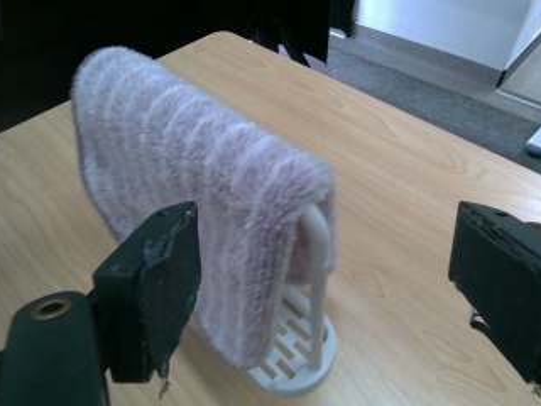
what is distance of the point at (506, 376) to the camera
Answer:
24.4 cm.
Depth to the point at (489, 124), please.
Answer:
131.6 cm.
Is the point at (514, 247) nearer to the point the photo was taken from than the point at (338, 173)?
Answer:
Yes.
Please report the distance between the lens and the point at (413, 141).
Answer:
40.4 cm.
Between the point at (371, 149) and the point at (514, 247), what's the distance?
Answer:
34.4 cm.
Measure the point at (506, 376) to the point at (413, 141), straight line.
Answer:
24.9 cm.
What's the depth of the point at (215, 332) in this frame?
Answer:
19.4 cm.
